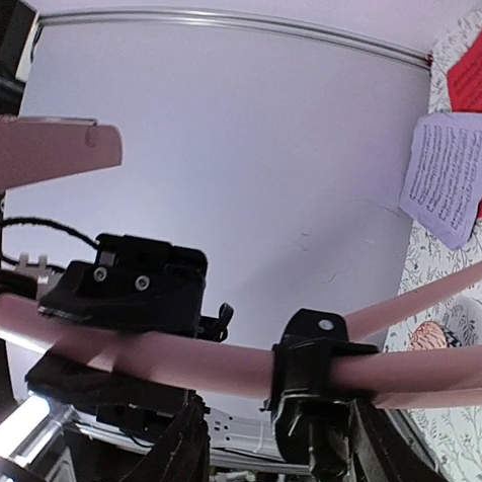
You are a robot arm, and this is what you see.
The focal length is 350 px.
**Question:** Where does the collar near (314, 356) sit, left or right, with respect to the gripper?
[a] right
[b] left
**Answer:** a

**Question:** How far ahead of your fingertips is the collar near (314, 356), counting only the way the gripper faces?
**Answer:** 0.011 m

